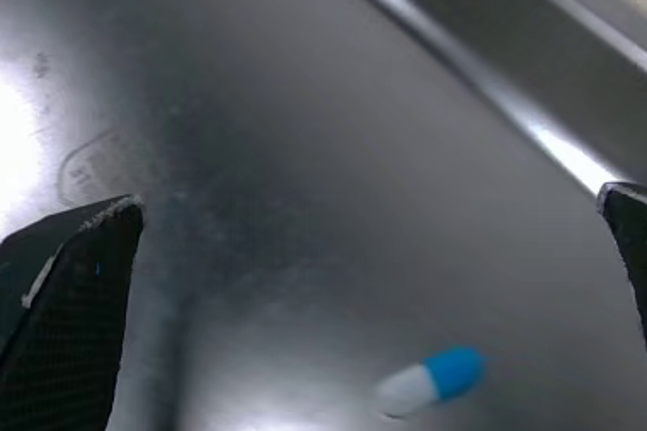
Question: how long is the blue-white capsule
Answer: 21 millimeters

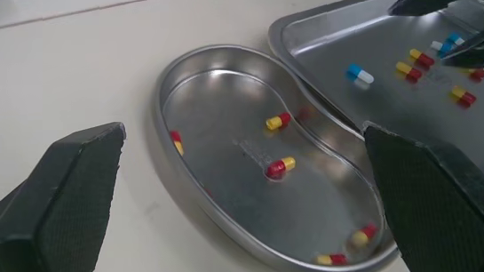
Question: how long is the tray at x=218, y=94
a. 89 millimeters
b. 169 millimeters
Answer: b

